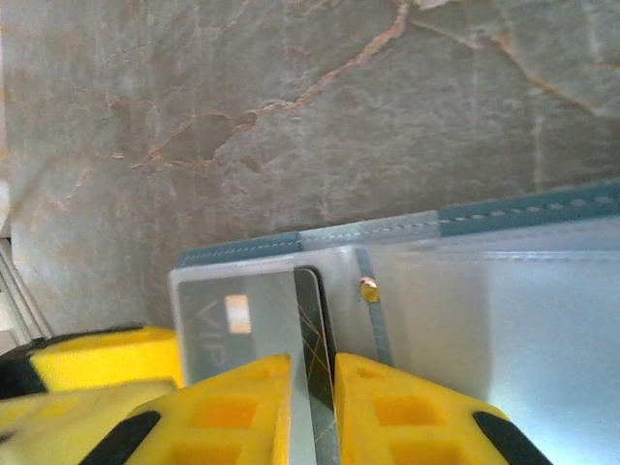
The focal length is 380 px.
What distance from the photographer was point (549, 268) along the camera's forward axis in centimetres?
6.6

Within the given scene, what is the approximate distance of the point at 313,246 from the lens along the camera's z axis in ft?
0.336

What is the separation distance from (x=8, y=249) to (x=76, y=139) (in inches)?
12.54

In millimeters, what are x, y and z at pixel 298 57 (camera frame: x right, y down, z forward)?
(-4, -47, 103)

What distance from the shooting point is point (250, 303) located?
0.360ft

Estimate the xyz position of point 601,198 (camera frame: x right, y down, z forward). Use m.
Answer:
(0.046, -0.005, 0.061)

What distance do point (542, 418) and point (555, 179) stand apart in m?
0.043

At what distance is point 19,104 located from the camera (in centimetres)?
33.1

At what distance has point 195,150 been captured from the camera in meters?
0.142

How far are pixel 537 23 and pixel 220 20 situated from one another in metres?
0.098

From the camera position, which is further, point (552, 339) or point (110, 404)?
point (110, 404)

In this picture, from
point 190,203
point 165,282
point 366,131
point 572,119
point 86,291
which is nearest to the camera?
point 572,119

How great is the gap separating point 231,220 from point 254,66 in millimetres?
50

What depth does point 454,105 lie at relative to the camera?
7.5cm

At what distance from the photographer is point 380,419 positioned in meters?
0.071

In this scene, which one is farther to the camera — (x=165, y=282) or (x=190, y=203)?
(x=165, y=282)

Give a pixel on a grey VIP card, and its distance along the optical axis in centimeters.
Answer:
[232,325], 11.4 centimeters

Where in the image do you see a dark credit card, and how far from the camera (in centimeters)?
(320, 339), 9.7 centimeters

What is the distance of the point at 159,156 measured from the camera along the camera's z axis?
0.162 meters
